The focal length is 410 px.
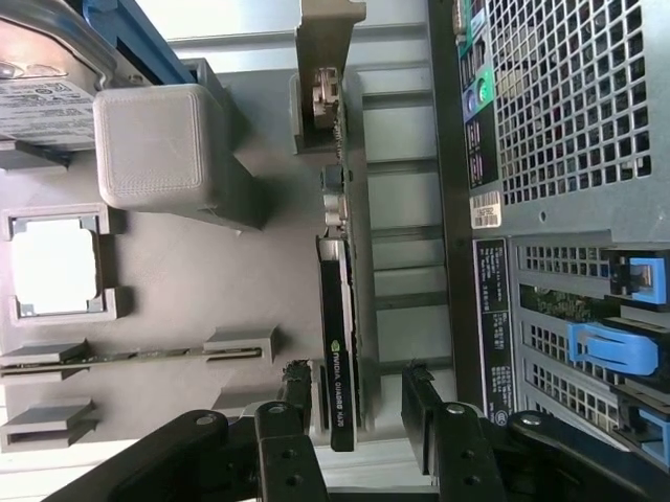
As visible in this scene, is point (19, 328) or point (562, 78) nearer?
point (562, 78)

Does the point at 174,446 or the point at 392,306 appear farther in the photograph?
the point at 392,306

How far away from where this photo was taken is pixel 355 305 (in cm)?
16.5

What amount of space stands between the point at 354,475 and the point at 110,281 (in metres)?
0.184

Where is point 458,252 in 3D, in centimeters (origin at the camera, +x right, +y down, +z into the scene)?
(6.9, -0.2, 23.0)

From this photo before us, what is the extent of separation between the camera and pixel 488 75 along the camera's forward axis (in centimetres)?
19.2

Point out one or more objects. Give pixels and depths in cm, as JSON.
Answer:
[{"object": "thin memory stick", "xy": [127, 357], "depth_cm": 22.1}, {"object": "square chip", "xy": [52, 267], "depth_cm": 22.0}, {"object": "grey tray", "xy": [263, 272], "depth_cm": 23.9}, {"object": "hard drive", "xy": [42, 99], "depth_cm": 15.1}, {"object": "gpu", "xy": [337, 315], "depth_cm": 16.5}, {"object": "computer case", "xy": [576, 105], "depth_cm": 13.1}]

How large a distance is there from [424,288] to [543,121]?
4.77 inches

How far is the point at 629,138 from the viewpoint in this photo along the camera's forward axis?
109mm

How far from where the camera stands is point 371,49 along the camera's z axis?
0.794 ft

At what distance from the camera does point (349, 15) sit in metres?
0.118

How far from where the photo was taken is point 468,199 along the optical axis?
0.228 meters

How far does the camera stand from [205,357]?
213 mm

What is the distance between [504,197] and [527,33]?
66 millimetres

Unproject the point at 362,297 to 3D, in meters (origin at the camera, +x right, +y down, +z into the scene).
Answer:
(0.017, 0.024, 0.242)

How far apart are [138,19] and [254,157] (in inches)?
4.33

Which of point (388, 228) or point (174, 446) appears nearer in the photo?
point (174, 446)

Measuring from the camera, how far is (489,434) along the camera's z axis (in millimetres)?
99
